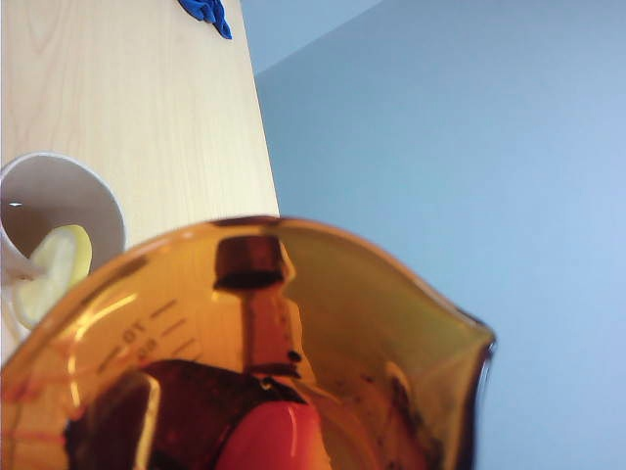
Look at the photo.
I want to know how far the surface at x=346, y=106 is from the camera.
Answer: Roughly 204.9 centimeters.
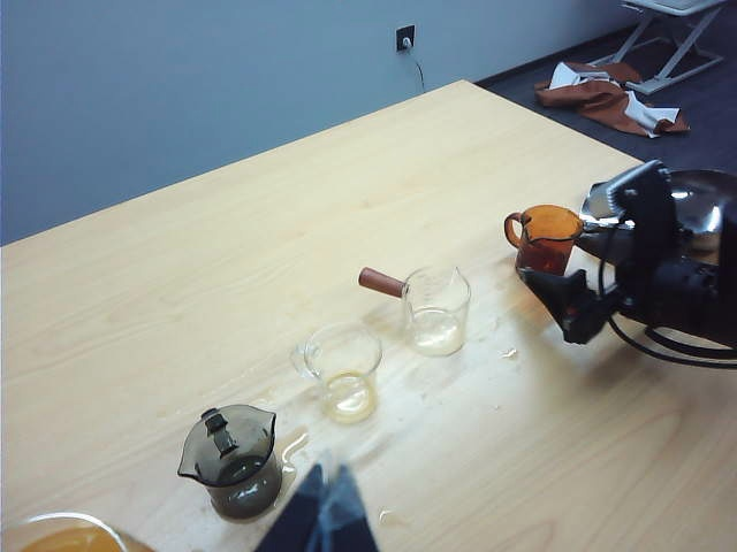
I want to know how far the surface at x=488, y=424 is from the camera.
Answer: Roughly 42.1 centimeters.
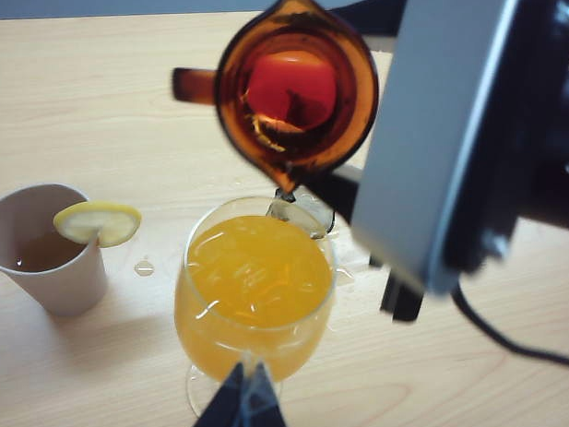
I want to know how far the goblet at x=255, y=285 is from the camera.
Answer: Roughly 18.0 centimeters.
